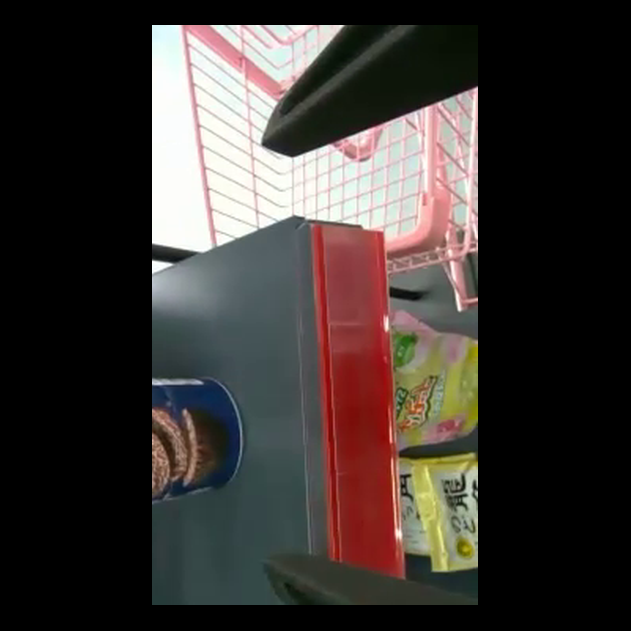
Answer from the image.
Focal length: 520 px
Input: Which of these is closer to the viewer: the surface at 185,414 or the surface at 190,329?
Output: the surface at 185,414
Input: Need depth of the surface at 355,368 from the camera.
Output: 257 millimetres
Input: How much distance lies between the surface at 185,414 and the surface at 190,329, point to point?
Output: 73 millimetres
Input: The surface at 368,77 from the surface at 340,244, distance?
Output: 165 millimetres
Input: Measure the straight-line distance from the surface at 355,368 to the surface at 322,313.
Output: 33 millimetres
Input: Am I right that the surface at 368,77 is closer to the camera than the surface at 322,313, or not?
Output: yep
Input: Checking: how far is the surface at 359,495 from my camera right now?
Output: 245 millimetres
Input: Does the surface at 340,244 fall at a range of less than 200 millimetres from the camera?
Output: nope
